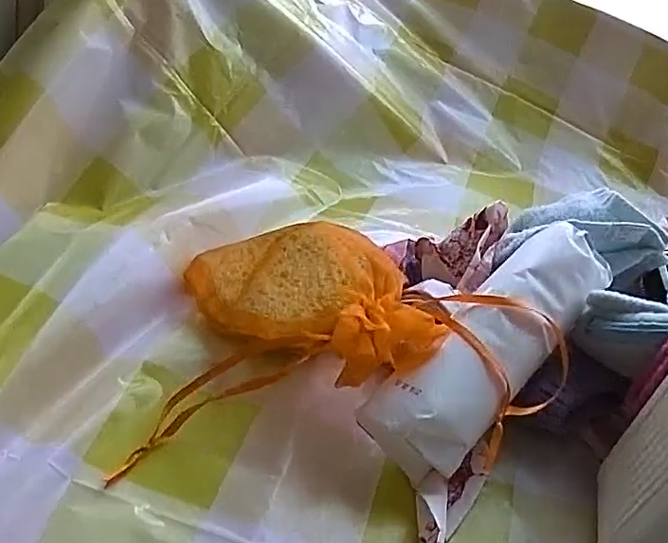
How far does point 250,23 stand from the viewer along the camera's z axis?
0.367m

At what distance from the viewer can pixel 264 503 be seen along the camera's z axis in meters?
0.202

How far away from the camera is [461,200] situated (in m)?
0.437

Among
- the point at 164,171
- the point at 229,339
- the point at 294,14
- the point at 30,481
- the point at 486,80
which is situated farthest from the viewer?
the point at 486,80

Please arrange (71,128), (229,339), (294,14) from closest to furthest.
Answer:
(229,339), (71,128), (294,14)

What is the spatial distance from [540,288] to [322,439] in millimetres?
112

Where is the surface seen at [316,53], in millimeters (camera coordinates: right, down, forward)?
(-16, -157, 400)

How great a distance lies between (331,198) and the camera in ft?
1.298

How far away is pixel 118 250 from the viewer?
26.8 cm

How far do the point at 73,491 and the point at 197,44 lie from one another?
0.266m

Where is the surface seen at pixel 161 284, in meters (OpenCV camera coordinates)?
(-0.083, 0.003, 0.277)

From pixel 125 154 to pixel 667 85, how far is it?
51.1cm

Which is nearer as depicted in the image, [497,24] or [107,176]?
[107,176]

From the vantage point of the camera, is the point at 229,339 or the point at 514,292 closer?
the point at 514,292

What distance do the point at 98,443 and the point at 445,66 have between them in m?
0.453

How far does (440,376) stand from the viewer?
21.4 centimetres

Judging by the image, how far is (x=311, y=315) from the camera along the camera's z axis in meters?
0.242

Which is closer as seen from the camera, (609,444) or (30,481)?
(30,481)

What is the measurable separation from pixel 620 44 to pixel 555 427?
46.8 cm

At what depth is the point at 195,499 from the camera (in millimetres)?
198

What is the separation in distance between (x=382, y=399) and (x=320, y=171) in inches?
9.07

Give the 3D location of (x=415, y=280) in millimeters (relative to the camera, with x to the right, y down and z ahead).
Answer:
(40, 4, 288)

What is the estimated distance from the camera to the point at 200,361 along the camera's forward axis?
0.254 m
